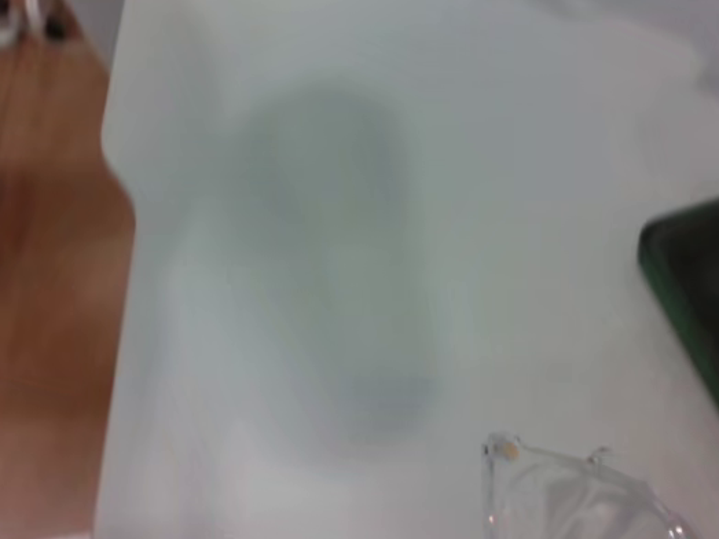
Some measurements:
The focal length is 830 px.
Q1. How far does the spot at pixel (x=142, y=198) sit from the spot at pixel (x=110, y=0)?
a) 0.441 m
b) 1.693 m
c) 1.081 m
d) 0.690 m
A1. a

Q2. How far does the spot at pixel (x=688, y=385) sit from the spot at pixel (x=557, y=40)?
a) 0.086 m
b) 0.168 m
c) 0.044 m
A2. b

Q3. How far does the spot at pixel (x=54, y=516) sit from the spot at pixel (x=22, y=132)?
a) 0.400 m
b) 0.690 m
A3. b

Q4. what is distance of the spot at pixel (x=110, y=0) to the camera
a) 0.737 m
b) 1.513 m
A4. a

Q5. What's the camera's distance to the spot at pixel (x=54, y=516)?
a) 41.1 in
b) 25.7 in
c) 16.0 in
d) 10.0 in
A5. a

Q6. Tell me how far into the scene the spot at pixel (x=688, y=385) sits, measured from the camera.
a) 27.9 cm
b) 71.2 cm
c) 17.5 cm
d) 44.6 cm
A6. a

